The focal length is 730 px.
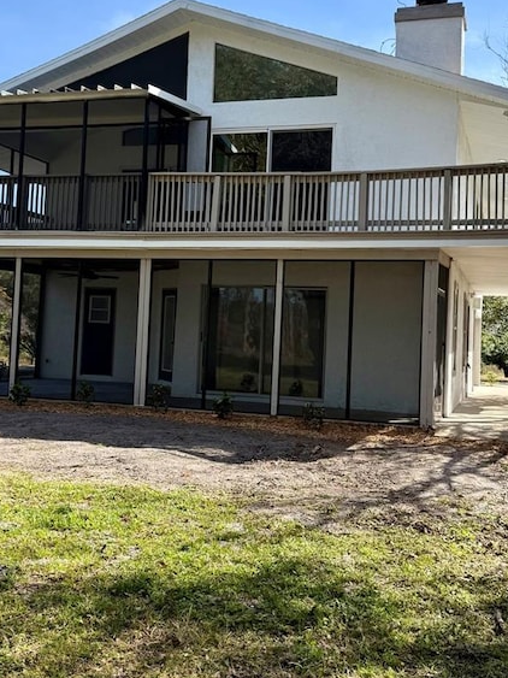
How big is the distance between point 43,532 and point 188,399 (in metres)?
9.17

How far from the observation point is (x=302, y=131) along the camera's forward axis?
14226mm

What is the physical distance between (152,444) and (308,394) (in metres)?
4.88

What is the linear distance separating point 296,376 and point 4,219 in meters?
6.75

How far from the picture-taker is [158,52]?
15327 millimetres

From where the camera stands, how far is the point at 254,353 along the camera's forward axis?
47.9 ft

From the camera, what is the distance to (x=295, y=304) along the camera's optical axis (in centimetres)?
1430

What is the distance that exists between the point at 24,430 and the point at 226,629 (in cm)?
752

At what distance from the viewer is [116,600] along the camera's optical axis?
4472 mm

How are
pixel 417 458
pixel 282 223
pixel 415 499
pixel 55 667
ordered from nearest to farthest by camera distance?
pixel 55 667 < pixel 415 499 < pixel 417 458 < pixel 282 223

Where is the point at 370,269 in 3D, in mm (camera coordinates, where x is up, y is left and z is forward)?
(1339, -2211, 13906)

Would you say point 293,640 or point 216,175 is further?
point 216,175

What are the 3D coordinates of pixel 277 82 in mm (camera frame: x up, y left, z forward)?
(5147, -471, 14396)

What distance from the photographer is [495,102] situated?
41.0 ft

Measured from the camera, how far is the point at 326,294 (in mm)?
14176

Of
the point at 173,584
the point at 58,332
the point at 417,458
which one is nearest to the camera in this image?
the point at 173,584

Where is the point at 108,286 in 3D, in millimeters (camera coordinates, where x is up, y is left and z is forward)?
(1290, 3504, 17623)

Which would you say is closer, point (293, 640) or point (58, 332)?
point (293, 640)

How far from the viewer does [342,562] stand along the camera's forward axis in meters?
5.38

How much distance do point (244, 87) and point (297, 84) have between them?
3.63 ft

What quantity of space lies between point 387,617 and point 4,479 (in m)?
4.43

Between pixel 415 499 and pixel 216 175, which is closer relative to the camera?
pixel 415 499

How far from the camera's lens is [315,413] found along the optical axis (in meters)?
12.2
